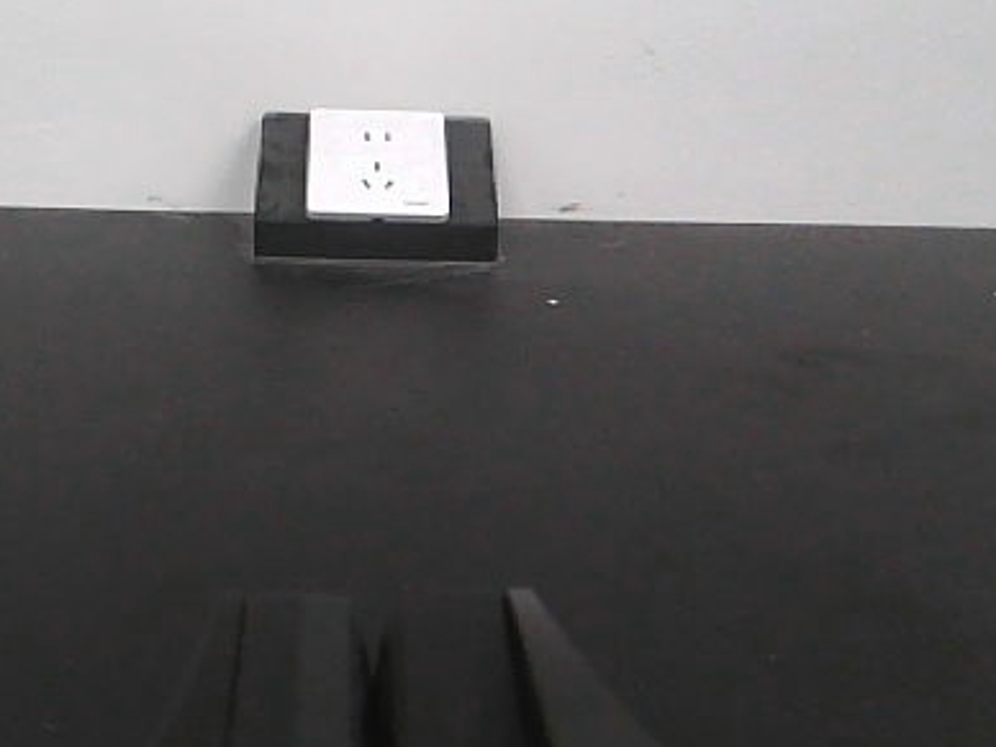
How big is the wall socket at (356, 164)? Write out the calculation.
Actual size ≈ 8.5 cm
Edges: (306, 164), (445, 164)
Apparent size = 445 − 306 = 139 px
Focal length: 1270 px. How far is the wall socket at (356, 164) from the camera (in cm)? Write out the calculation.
Depth = focal length × actual size / apparent size = 1270 × 8.5 / 139 = 77.7 cm
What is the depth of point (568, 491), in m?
0.510
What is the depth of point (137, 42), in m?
0.795
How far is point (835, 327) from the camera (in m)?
0.681
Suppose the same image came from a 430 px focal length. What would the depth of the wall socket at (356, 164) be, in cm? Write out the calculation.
Depth = focal length × actual size / apparent size = 430 × 8.5 / 139 = 26.3 cm
